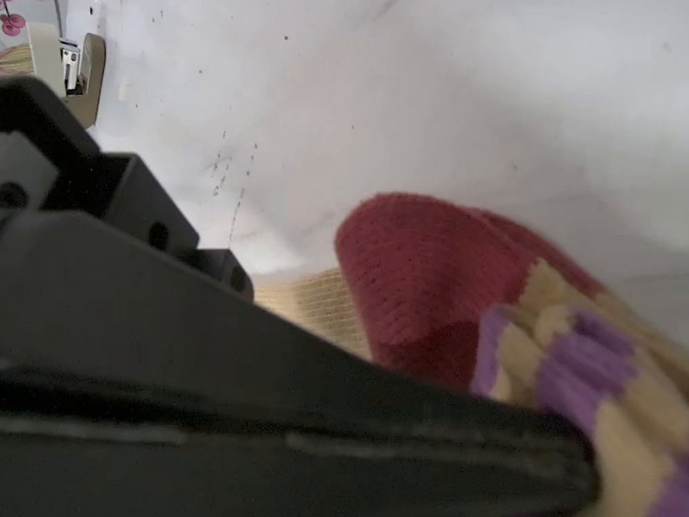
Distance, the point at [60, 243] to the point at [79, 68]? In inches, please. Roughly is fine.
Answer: 15 inches
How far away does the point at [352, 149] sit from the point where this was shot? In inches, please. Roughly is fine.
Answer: 5 inches
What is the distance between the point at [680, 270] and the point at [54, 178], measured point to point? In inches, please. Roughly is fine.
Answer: 4 inches
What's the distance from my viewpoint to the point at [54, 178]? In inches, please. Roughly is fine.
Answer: 4 inches
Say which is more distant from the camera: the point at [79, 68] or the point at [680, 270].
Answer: the point at [79, 68]
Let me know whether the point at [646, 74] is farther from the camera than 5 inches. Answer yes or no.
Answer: no
